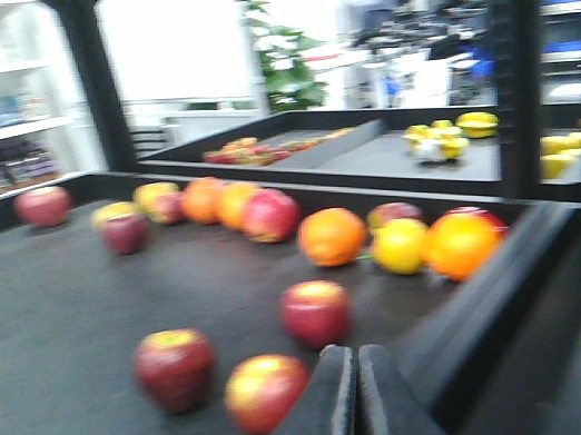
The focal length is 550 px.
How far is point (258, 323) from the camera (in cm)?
73.9
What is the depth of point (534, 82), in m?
0.840
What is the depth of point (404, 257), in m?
0.795
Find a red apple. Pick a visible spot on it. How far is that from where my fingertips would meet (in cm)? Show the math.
Where the fingertips would meet: pixel (352, 389), depth ≈ 12.0 cm
Red apple: pixel (174, 361), depth ≈ 54.1 cm
Ahead = object depth - fingertip depth = 54.1 - 12.0 = 42.1 cm
Right of the fingertips ≈ -17.4 cm
Down from the fingertips ≈ 7.7 cm
Distance = sqrt(ahead^2 + right^2 + down^2) = sqrt(42.1^2 + (-17.4)^2 + 7.7^2) = 46.2 cm
